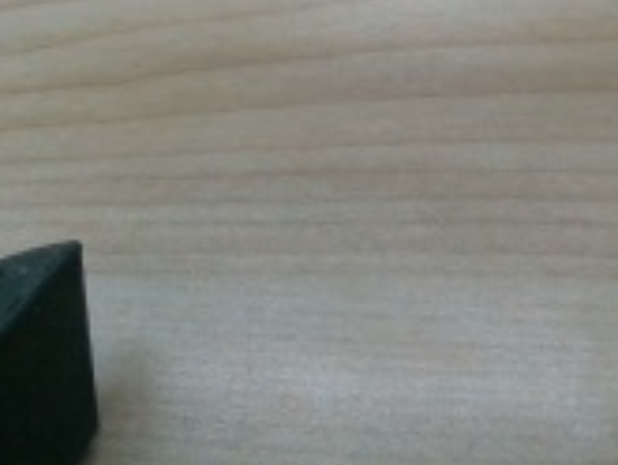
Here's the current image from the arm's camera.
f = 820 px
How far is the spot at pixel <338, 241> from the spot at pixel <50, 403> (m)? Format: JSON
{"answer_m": 0.048}
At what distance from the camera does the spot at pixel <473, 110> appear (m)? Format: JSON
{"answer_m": 0.123}
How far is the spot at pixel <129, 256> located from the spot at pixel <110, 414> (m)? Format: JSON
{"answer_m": 0.022}
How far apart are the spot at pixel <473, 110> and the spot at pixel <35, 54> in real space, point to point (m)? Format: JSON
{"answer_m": 0.070}
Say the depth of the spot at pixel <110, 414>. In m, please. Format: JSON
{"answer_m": 0.104}
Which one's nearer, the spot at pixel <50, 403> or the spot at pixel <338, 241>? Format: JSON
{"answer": "spot at pixel <50, 403>"}
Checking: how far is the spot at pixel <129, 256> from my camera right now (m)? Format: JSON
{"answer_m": 0.114}
